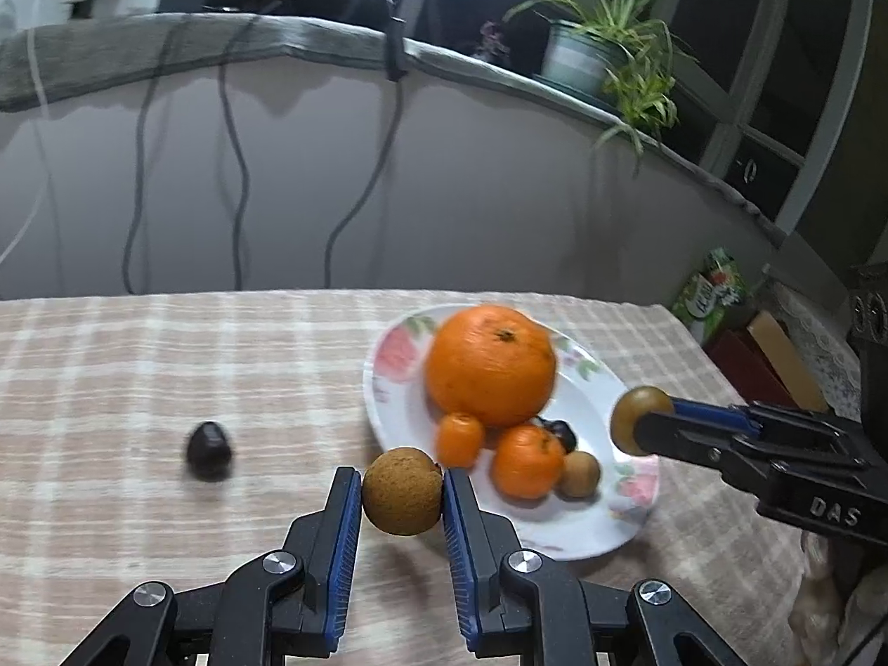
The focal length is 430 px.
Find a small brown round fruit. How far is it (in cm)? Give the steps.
Pixel: (402, 491)
Edge pixels: (402, 447), (402, 536)
Size in the image = 536 - 447 = 89 px
True size: about 2.7 cm
Distance = focal length * true size / size in the image = 430 * 2.7 / 89 = 13.0 cm
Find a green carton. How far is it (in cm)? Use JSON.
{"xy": [709, 296], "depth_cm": 70.8}
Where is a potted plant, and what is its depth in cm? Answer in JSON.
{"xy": [593, 57], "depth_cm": 42.9}
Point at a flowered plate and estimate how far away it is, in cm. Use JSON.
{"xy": [393, 388], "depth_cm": 21.9}
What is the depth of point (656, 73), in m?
0.349
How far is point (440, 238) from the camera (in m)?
0.526
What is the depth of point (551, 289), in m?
0.657
